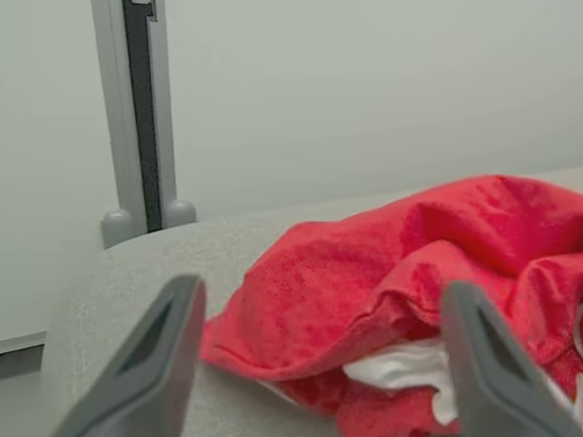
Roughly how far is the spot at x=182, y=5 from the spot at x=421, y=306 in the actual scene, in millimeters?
552 mm
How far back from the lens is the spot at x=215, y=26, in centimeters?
70.9 cm
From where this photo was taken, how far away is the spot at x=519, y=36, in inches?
33.8 in
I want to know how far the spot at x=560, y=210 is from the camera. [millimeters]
285 mm
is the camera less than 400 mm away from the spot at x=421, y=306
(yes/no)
yes
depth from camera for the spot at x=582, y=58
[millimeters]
920 mm
